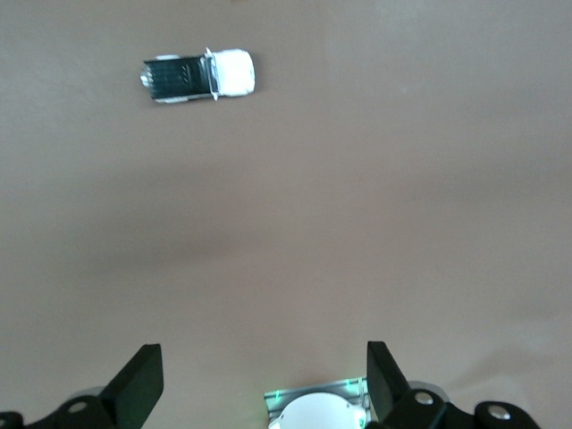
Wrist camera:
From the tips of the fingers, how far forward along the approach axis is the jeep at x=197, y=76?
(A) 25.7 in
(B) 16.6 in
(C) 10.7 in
(C)

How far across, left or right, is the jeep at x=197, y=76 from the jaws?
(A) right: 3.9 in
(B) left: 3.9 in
(B)

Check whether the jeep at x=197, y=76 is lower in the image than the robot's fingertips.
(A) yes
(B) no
(B)

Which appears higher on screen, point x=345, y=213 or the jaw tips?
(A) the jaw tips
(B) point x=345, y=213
(B)

